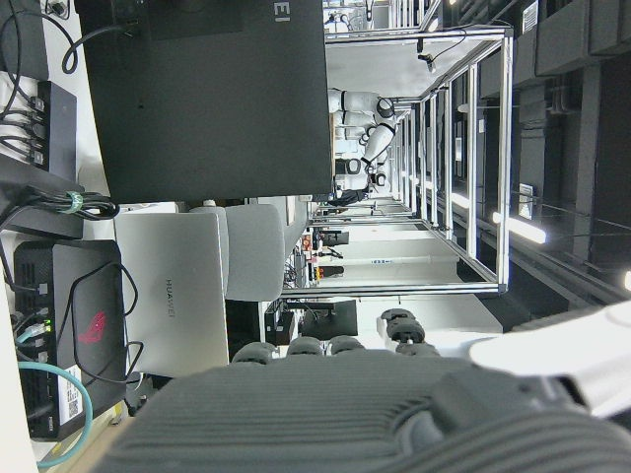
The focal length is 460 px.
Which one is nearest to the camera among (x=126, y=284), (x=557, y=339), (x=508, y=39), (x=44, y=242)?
(x=557, y=339)

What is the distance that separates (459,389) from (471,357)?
11.9 cm

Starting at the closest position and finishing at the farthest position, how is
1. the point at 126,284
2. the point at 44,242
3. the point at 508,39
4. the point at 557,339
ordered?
the point at 557,339 → the point at 44,242 → the point at 126,284 → the point at 508,39

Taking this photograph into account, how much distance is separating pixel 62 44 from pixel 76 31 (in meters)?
0.04

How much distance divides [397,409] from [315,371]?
2.4cm

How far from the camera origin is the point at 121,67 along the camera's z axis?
2.089 feet

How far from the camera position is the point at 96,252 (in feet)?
2.23

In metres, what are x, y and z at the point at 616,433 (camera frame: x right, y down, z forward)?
(0.048, 0.031, 0.072)

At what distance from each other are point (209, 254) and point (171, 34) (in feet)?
1.10

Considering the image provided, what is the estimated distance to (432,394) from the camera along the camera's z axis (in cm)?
8.7

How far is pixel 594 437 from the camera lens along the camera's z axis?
0.07 m

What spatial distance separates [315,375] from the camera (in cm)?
10.4

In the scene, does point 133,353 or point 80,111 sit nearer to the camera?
point 80,111

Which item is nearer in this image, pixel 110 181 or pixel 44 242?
pixel 44 242

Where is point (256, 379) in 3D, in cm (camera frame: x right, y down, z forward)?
(-1.4, 3.2, 10.4)

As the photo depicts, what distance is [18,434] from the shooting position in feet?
1.58

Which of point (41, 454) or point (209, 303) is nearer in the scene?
point (41, 454)

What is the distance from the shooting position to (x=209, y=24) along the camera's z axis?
61.4 cm

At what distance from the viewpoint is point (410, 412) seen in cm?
8.6

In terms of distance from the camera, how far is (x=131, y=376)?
2.685ft

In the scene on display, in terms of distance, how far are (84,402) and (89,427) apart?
3.5 centimetres

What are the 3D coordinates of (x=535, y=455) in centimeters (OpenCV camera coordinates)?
(3.0, 3.0, 6.3)

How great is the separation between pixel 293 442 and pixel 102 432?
792mm
